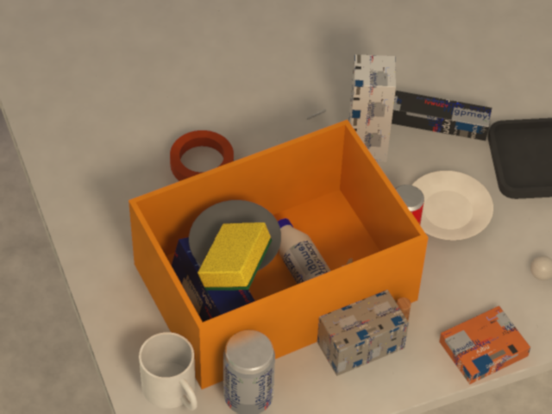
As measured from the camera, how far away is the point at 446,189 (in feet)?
8.492

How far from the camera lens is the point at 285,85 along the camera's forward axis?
8.955 feet

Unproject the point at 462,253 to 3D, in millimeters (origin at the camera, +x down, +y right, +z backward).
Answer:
(76, 306, -2514)

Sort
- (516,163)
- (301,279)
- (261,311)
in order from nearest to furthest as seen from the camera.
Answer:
(261,311), (301,279), (516,163)

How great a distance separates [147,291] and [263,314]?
0.267 m

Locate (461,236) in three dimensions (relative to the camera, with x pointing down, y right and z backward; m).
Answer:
(0.049, 0.304, -2.514)

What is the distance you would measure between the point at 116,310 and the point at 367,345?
407mm

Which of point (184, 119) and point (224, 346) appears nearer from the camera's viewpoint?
point (224, 346)

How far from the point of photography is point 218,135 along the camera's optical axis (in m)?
2.624

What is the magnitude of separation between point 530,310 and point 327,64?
24.07 inches

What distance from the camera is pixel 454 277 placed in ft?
8.152

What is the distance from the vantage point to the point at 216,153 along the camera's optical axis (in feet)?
8.632

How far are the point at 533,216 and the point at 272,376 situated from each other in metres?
0.576

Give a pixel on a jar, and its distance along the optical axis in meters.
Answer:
[248,372], 2.222 meters

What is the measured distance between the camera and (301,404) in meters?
2.335

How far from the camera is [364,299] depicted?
2.365m

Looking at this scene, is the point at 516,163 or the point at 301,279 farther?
the point at 516,163

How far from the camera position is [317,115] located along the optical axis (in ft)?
8.818
